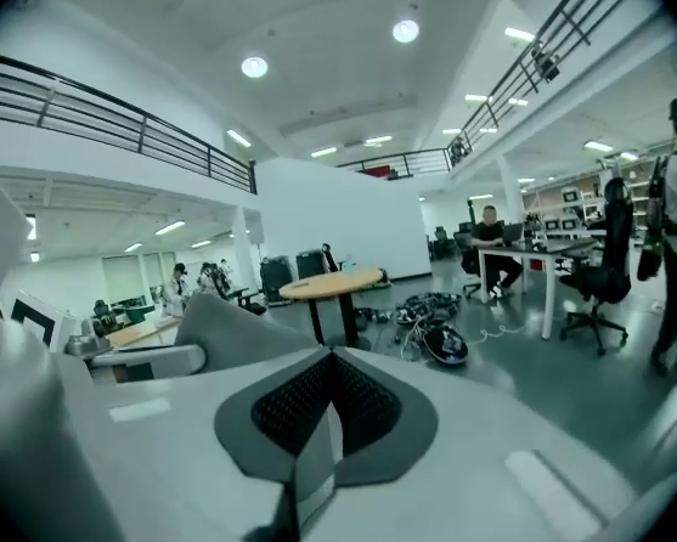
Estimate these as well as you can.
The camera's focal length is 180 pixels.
- what is the distance from camera to pixel <438, 264> minus the distance to pixel <304, 322>
- 218cm
- what is the distance from camera to pixel <444, 260> minus the distance to pixel <452, 362>
- 407cm
- what is the distance from camera to pixel <241, 231> minus the distance to pixel <478, 316>
- 183cm
- How far does pixel <490, 306> lie from the point of view of this shot?
- 186cm
- how far pixel <490, 306> from pixel <478, 316>
- 31cm
